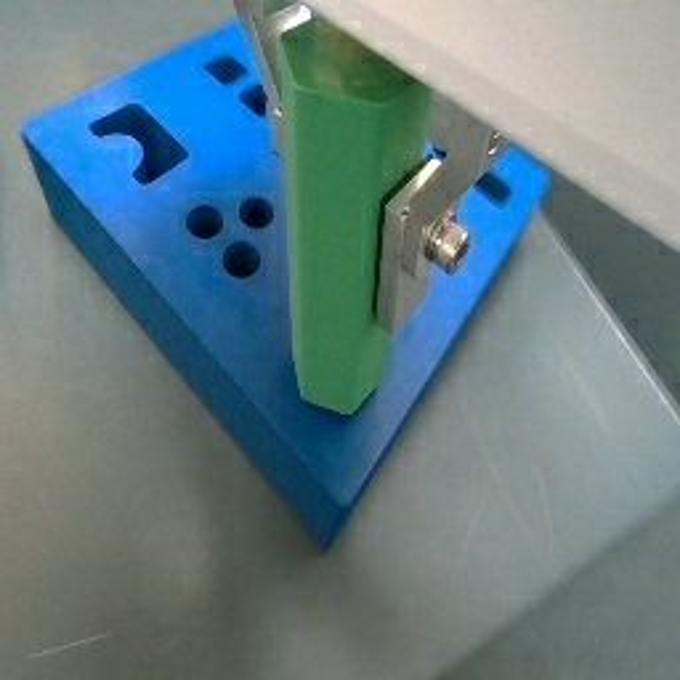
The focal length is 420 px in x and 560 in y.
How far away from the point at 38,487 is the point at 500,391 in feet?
0.811

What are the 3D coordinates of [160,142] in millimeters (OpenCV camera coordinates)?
(-101, -87, 242)

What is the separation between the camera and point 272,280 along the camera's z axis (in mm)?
198

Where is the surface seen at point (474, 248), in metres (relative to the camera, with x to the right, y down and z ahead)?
(0.080, -0.039, 0.232)

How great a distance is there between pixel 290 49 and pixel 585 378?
0.824ft

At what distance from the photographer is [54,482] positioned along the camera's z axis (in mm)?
189

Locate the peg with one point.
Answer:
[341,266]

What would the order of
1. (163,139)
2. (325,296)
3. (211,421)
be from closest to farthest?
(325,296)
(211,421)
(163,139)

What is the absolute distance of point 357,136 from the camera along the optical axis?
10.3 centimetres

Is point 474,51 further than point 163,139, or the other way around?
point 163,139

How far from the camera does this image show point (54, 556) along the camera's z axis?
0.176 m

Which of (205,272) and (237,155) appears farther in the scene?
(237,155)

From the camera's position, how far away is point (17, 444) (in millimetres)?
194

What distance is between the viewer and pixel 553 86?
64 millimetres

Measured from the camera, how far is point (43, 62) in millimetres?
321

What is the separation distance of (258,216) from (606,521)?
0.749ft

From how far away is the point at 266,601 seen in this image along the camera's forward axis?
182 millimetres

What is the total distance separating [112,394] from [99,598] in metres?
0.074
